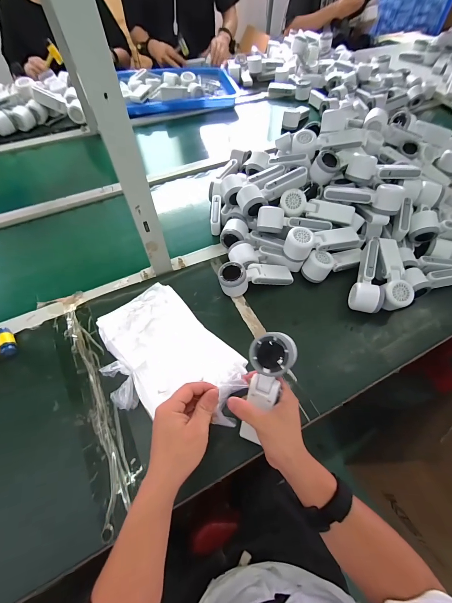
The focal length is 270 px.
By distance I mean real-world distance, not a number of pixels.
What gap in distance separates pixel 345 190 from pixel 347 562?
2.124 ft

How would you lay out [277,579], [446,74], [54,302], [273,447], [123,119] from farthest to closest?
1. [446,74]
2. [54,302]
3. [277,579]
4. [123,119]
5. [273,447]

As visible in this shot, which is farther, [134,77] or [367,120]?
[134,77]

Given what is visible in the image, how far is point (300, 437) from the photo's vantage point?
34.1cm

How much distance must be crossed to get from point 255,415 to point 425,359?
1.184 m

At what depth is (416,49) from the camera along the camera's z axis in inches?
50.46

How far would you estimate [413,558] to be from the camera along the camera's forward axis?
0.293 metres

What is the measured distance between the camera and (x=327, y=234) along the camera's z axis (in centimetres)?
58.2

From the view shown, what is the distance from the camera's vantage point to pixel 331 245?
573 mm

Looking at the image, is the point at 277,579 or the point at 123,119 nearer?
the point at 123,119

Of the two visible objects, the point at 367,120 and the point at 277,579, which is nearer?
the point at 277,579

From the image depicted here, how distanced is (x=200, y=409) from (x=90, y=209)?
2.184 feet

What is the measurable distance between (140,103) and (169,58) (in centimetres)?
39.4

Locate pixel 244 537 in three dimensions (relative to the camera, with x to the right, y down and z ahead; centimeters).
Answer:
(3.4, 43.7, 47.0)

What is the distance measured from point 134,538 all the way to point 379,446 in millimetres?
1004

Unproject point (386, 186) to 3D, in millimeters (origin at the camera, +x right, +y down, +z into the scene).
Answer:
(357, -253, 589)

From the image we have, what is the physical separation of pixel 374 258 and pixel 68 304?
2.157ft

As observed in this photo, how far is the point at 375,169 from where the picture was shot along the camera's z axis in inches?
24.53

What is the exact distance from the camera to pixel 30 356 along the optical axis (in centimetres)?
51.2

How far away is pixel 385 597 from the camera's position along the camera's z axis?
280 millimetres

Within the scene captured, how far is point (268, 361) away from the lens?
0.350 m

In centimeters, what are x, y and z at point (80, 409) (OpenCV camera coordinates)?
(-24.7, 18.8, 46.4)

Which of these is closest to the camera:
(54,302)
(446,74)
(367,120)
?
(54,302)
